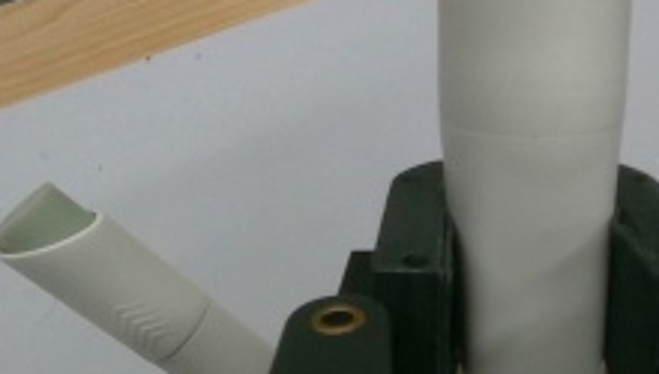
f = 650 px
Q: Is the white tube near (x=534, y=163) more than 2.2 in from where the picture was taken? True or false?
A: true
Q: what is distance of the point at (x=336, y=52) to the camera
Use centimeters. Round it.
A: Its depth is about 29 cm.
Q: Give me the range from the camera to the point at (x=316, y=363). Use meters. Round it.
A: It's roughly 0.06 m from the lens.
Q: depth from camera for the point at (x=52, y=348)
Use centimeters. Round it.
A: Somewhere near 22 cm.
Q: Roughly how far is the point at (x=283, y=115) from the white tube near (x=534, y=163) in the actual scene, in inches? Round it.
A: About 8 in, straight-line.
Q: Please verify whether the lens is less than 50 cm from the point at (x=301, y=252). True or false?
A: true
